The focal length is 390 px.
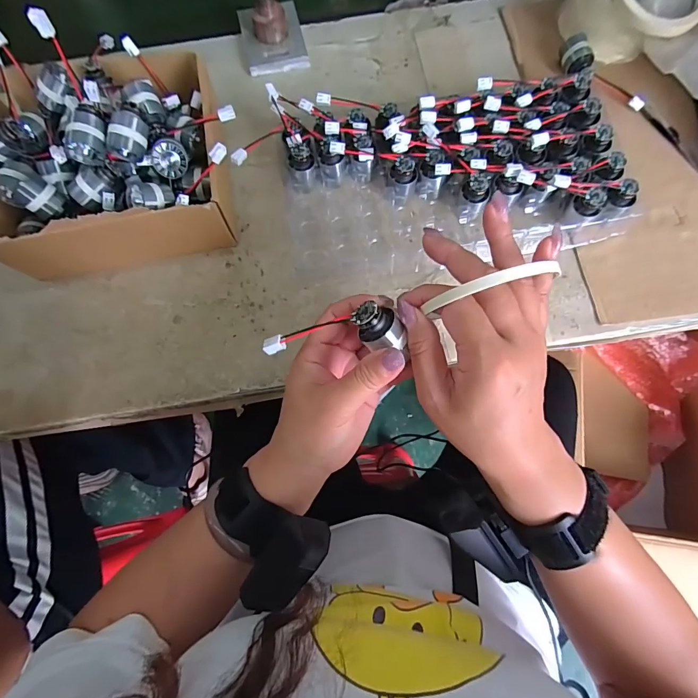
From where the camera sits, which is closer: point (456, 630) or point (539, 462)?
point (539, 462)

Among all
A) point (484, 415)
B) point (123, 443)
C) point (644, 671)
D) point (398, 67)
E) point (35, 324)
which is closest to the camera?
point (484, 415)

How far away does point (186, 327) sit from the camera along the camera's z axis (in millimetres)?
377

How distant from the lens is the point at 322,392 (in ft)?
0.805

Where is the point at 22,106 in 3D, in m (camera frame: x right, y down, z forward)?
(-0.341, -0.253, 0.403)

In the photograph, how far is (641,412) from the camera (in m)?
0.913

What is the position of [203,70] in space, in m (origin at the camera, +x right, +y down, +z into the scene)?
(-0.139, -0.268, 0.370)

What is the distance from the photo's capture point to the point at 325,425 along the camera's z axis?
241 millimetres

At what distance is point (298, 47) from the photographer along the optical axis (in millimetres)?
453

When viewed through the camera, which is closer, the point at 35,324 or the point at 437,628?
the point at 437,628

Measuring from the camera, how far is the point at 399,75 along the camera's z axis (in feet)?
1.473

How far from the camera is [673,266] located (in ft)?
1.237

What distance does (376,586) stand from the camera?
1.052 feet

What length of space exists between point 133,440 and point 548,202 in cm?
79.1

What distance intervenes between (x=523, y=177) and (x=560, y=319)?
13.5 cm

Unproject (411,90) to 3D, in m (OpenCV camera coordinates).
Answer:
(0.072, -0.297, 0.444)

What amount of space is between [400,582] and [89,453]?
62.0 cm

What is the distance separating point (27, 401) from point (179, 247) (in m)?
0.200

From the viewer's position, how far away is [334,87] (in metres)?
0.447

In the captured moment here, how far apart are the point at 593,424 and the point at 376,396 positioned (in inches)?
34.45

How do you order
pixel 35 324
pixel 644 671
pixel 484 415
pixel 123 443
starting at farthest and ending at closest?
pixel 123 443, pixel 35 324, pixel 644 671, pixel 484 415

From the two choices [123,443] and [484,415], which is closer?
[484,415]

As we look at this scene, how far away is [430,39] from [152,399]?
0.512 m
